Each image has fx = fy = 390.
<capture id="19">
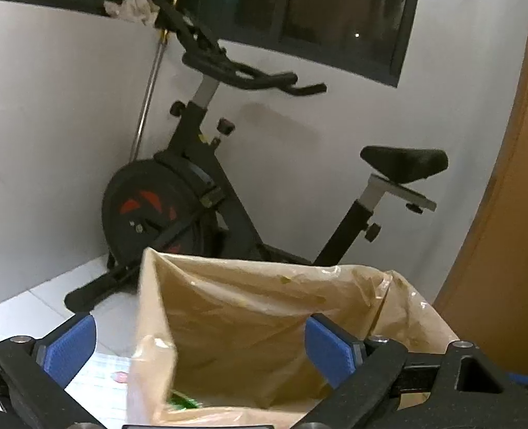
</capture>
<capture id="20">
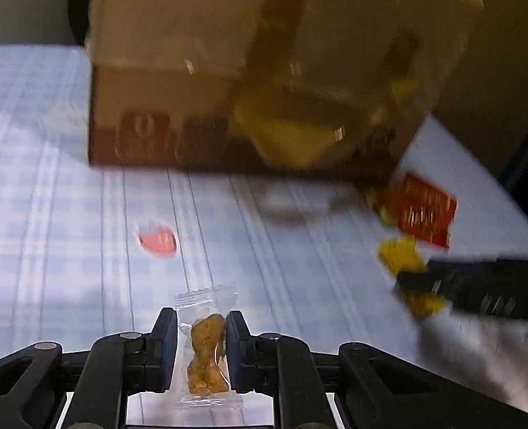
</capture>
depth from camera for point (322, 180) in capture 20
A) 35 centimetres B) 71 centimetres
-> A
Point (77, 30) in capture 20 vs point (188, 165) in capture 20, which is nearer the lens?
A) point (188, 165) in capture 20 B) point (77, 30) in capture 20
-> A
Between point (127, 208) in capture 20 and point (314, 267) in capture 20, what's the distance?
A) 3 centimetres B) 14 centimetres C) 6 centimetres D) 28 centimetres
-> B
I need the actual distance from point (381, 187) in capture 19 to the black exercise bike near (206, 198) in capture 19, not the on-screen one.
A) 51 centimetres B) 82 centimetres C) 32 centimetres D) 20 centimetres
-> A
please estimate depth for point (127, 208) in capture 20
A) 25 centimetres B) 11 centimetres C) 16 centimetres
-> A
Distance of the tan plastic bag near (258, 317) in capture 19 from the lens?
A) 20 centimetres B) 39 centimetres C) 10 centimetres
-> B
